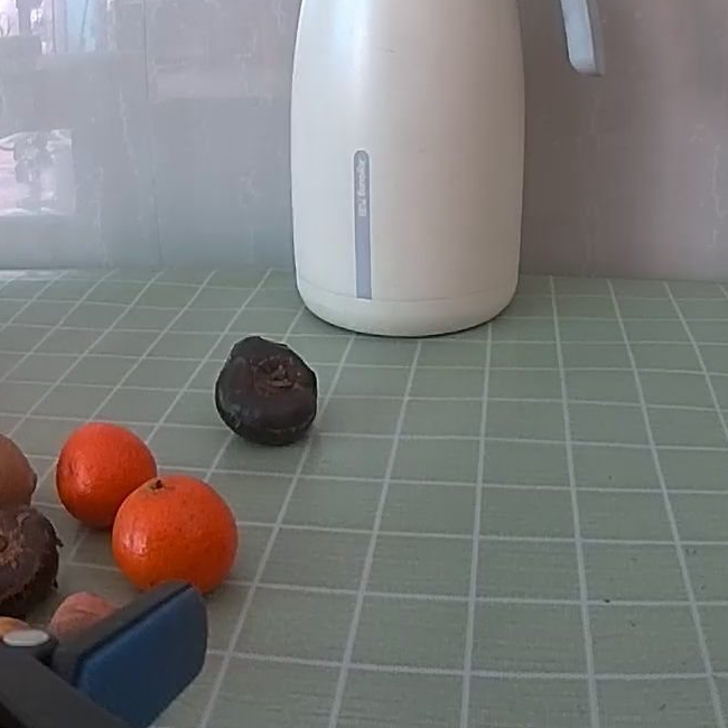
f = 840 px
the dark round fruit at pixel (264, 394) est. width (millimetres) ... 46
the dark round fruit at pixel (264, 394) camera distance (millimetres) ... 349
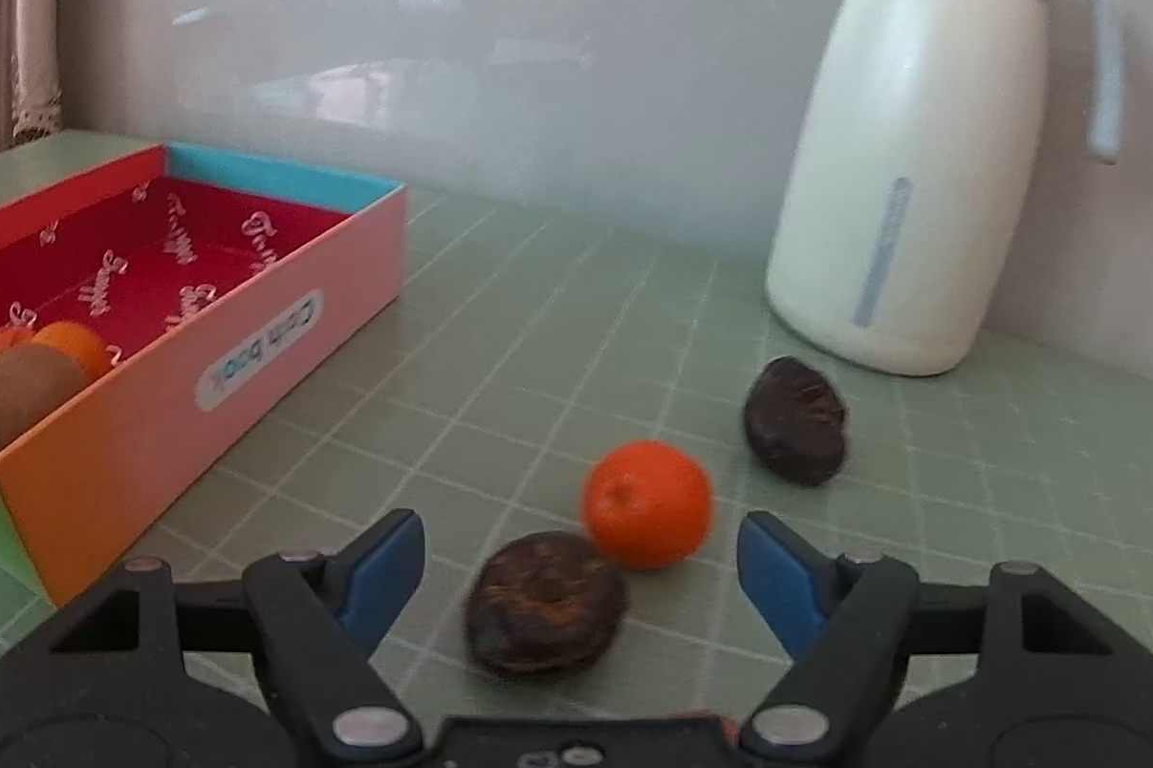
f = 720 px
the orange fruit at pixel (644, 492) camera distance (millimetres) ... 205
